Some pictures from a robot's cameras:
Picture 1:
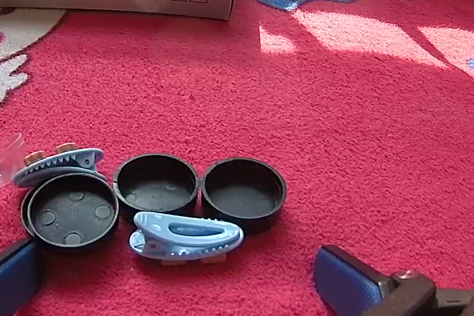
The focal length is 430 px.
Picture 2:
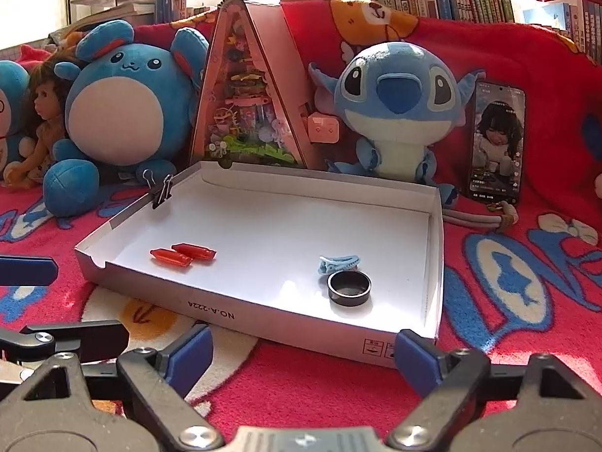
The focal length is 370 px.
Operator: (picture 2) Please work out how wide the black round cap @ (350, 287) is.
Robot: Around 3.4 centimetres across.
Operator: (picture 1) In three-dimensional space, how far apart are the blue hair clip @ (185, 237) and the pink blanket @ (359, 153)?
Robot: My estimate is 10.2 centimetres.
